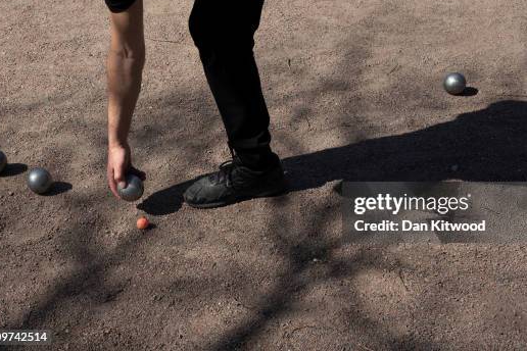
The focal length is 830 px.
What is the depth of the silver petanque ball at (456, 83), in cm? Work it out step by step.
Endpoints: (443, 83), (466, 83)
Actual size ≈ 13.9 cm
Apparent size = 466 − 443 = 23 px
Distance from the camera = focal length × actual size ÷ apparent size = 830 × 13.9 ÷ 23 = 501.6 cm
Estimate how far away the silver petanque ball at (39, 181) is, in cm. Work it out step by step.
Endpoints: (39, 167), (39, 194)
Actual size ≈ 13.5 cm
Apparent size = 194 − 167 = 27 px
Distance from the camera = focal length × actual size ÷ apparent size = 830 × 13.5 ÷ 27 = 415.0 cm
